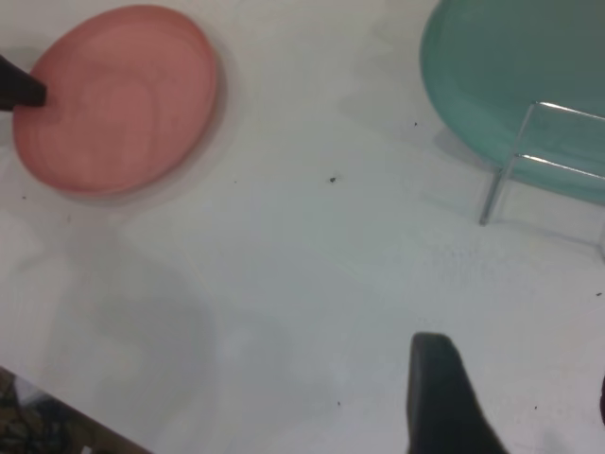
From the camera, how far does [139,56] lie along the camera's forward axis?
55.3cm

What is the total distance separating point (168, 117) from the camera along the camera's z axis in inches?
20.31

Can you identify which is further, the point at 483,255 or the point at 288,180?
the point at 288,180

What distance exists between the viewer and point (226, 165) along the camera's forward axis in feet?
1.596

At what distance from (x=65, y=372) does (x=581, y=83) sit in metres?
0.431

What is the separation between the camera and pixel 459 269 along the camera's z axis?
15.87 inches

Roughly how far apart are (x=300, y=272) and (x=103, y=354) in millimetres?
167

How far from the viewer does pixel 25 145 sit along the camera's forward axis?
539 millimetres

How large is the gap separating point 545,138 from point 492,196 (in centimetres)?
5.3

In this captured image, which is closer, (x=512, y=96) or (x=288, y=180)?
(x=512, y=96)

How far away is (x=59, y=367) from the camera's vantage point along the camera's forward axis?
456 mm

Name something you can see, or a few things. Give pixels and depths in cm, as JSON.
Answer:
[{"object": "pink plate", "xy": [117, 94], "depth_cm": 54.3}]

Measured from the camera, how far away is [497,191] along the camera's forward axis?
0.417 meters

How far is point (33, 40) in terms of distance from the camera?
0.608 m

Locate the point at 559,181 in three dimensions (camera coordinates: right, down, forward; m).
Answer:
(0.178, -0.035, 0.394)

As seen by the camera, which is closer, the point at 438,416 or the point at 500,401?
the point at 438,416

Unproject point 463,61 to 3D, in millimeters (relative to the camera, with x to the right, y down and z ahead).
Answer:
(114, -118, 399)

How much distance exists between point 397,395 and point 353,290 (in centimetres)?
7.9
